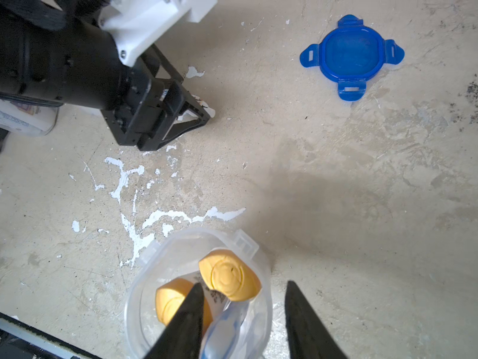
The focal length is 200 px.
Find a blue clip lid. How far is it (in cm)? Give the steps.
Pixel: (350, 56)
Endpoints: (330, 32), (371, 78)
Apparent span = √((371 - 330)² + (78 - 32)²) = 62 px
True span ≈ 8.7 cm
Depth = focal length · true span / apparent span = 200 · 8.7 / 62 = 28.1 cm
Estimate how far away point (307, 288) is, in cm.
22.4
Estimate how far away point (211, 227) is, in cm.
25.7
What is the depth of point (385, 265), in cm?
21.7
